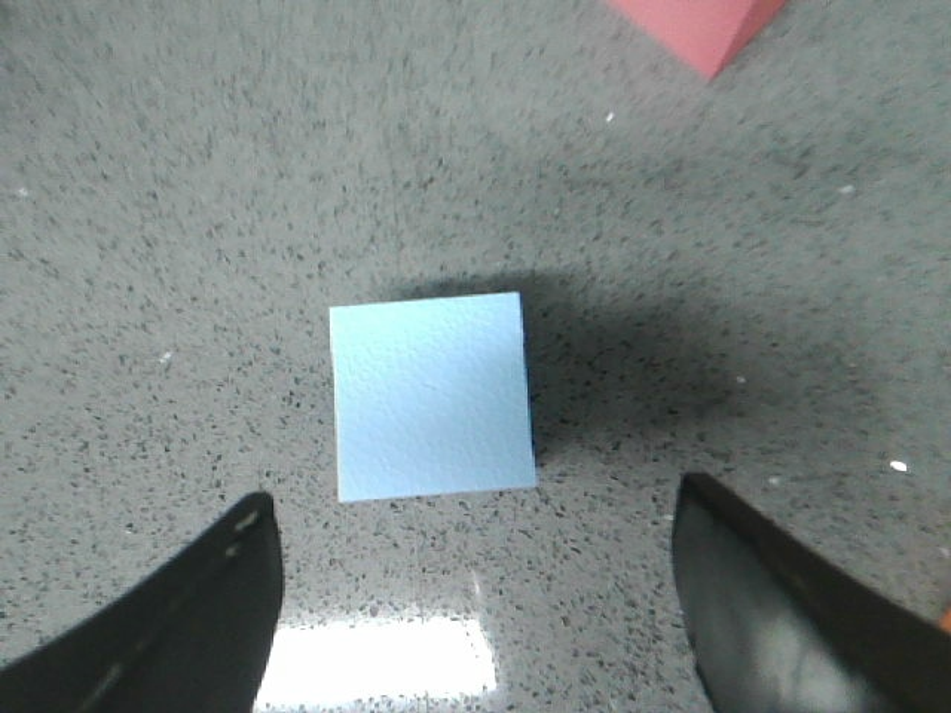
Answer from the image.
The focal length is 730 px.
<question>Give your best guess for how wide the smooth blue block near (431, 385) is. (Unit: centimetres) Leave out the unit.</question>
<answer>5.9</answer>
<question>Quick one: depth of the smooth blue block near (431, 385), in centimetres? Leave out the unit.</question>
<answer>22.5</answer>
